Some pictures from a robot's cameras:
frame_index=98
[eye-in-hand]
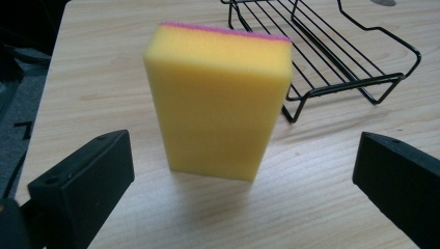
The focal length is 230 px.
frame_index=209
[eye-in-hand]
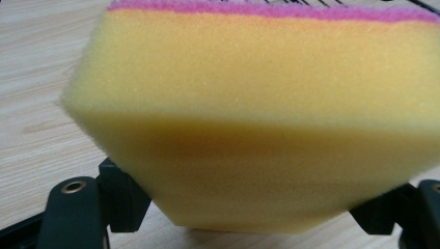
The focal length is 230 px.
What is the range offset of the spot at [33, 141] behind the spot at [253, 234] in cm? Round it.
3 cm

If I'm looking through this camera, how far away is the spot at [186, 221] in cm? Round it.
10 cm

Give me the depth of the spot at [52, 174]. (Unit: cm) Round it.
15 cm

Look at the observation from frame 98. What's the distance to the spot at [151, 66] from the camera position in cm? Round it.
10 cm

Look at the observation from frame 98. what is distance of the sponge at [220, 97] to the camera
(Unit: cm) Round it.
11 cm

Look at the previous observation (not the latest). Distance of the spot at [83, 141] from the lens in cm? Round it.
19 cm

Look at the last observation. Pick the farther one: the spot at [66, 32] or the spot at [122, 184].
the spot at [66, 32]

